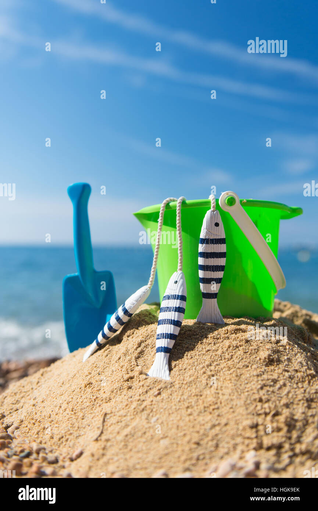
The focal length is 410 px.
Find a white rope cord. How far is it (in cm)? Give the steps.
Location: (158, 238)
Endpoints: (150, 286), (166, 199)
Size in pixels = √((166 - 150)² + (286 - 199)²) = 88 px
True size ≈ 9.1 cm
Distance from the camera = focal length · true size / size in pixels = 410 · 9.1 / 88 = 42.4 cm
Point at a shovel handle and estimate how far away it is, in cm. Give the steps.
Location: (82, 234)
Endpoints: (78, 183), (92, 297)
Size in pixels = √((92 - 78)² + (297 - 183)²) = 115 px
True size ≈ 14.4 cm
Distance from the camera = focal length · true size / size in pixels = 410 · 14.4 / 115 = 51.3 cm
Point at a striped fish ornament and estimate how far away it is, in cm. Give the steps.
Location: (132, 299)
Endpoints: (84, 361), (175, 198)
Size in pixels = √((175 - 84)² + (361 - 198)²) = 187 px
True size ≈ 19.1 cm
Distance from the camera = focal length · true size / size in pixels = 410 · 19.1 / 187 = 41.9 cm
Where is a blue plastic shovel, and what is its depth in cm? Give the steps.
Location: (86, 282)
Endpoints: (81, 183), (87, 344)
Size in pixels = √((87 - 81)² + (344 - 183)²) = 161 px
True size ≈ 20.6 cm
Distance from the camera = focal length · true size / size in pixels = 410 · 20.6 / 161 = 52.5 cm
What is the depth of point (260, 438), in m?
0.29
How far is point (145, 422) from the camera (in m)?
0.32
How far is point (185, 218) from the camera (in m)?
0.42
